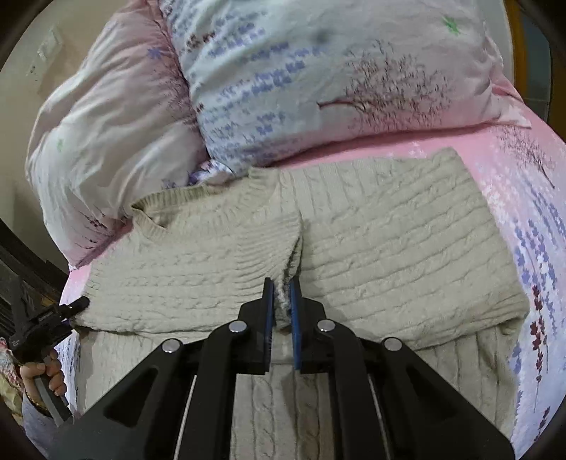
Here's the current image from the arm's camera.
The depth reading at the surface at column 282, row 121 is 190 mm.
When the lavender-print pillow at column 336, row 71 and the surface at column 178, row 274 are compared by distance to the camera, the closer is the lavender-print pillow at column 336, row 71.
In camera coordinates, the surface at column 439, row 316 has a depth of 82 mm.
